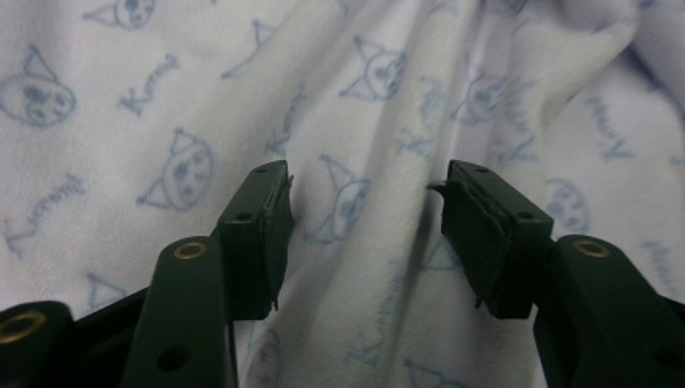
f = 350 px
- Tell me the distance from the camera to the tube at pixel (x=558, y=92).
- I don't see the tube anywhere in the frame.
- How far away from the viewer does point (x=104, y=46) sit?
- Close to 12.3 centimetres.
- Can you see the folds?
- yes
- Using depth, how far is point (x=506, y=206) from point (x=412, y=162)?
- I get 3.5 centimetres.
